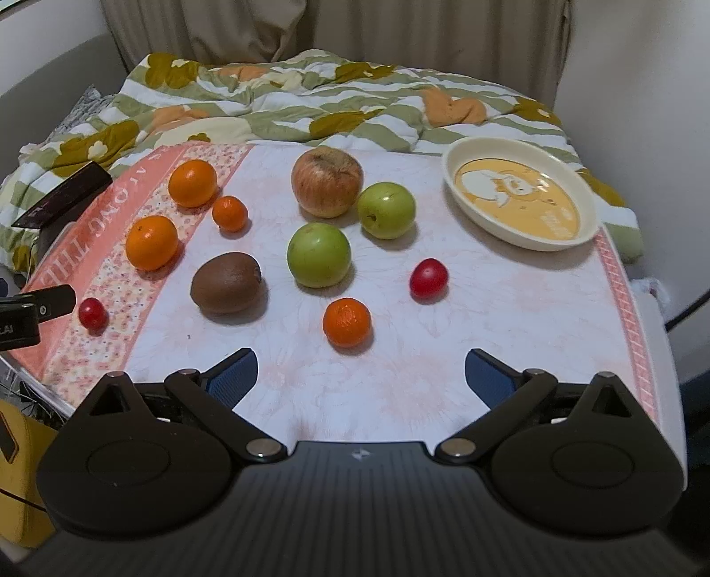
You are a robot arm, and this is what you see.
Prompt: Looking at a see-through print of this image from behind, is the kiwi to the right or left of the apple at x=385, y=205?
1) right
2) left
Response: 1) right

Prompt: Turning the camera which way, left or right, would succeed in moving the kiwi toward the centre of the frame?
1) right
2) left
Response: 2) left

